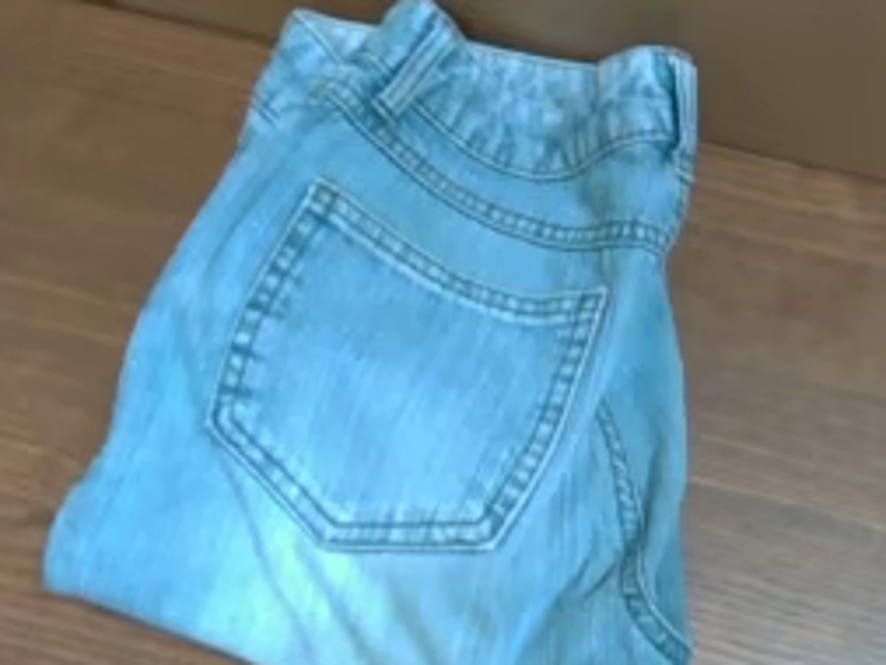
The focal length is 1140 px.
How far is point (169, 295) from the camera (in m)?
0.42
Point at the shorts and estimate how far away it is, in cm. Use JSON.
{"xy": [372, 505], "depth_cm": 40.6}
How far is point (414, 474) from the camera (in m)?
0.40
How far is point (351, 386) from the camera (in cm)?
41.2
